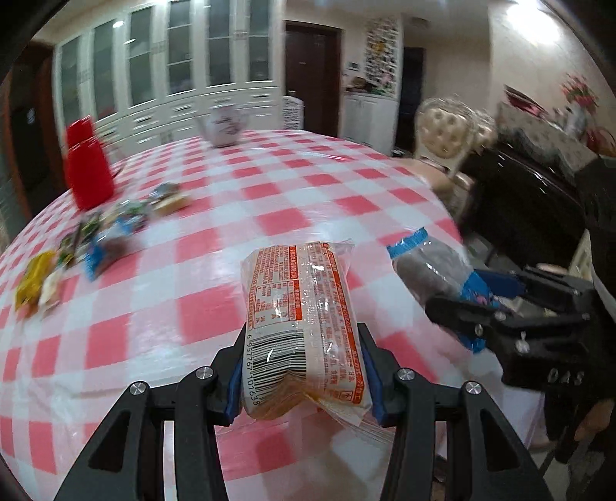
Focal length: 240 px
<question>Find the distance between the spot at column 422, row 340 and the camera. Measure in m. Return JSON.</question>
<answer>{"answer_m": 0.167}</answer>
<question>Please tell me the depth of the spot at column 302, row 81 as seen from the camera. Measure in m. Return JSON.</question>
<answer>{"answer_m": 2.669}</answer>
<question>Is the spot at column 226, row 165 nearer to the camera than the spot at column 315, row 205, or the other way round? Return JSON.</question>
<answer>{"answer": "spot at column 315, row 205"}</answer>
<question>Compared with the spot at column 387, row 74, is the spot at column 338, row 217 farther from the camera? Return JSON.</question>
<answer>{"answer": false}</answer>
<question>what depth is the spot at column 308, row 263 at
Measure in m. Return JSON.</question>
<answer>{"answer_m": 0.121}</answer>
